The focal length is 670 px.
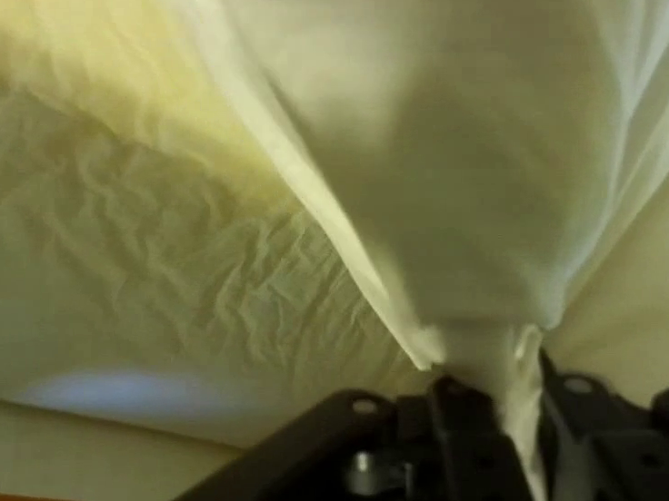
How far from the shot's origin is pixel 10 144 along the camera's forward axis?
100.1cm

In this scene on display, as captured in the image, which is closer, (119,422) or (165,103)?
(165,103)

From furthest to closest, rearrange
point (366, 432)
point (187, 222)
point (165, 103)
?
point (187, 222) > point (165, 103) > point (366, 432)

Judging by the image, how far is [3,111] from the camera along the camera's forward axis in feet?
3.141

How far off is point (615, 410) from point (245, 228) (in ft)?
3.858

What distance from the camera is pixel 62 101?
0.963 meters

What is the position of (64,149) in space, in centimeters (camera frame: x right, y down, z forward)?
(-40.4, -15.1, 102.8)

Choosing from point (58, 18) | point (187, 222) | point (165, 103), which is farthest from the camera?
point (187, 222)

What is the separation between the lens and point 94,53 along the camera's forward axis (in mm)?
917

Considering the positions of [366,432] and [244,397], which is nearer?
[366,432]

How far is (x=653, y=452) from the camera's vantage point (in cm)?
9.7

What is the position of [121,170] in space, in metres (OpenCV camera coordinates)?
(-0.338, -0.127, 1.086)

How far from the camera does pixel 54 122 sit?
0.987 meters

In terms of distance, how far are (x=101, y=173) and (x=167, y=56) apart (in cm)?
24.7

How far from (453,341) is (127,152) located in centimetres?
99.1

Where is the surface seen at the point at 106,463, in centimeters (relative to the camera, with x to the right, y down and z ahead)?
(-59.7, 56.2, 175.7)

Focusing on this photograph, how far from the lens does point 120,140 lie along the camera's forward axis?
40.80 inches

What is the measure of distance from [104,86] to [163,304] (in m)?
0.562

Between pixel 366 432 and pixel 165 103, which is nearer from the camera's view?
pixel 366 432

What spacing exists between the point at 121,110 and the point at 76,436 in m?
1.072

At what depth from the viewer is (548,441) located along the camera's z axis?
0.125 m

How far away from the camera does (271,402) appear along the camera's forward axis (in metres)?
1.852

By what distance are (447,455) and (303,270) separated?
131.5 cm
